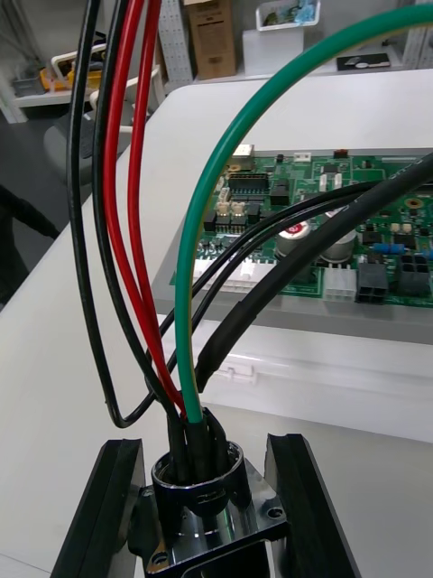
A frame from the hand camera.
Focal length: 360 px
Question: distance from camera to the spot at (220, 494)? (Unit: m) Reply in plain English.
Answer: From where the picture was taken, the spot at (220, 494) is about 0.087m away.

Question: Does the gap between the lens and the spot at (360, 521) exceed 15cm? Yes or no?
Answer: yes

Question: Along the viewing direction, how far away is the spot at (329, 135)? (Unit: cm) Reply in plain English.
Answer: Measured from the camera, the spot at (329, 135) is 58.0cm away.

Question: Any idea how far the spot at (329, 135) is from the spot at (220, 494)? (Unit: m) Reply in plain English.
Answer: The spot at (329, 135) and the spot at (220, 494) are 0.610m apart.

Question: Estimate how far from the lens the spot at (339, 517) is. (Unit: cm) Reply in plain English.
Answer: The z-distance from the camera to the spot at (339, 517) is 23.2cm.

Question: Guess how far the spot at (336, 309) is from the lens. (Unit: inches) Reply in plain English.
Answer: Along the camera's viewing axis, the spot at (336, 309) is 6.6in out.

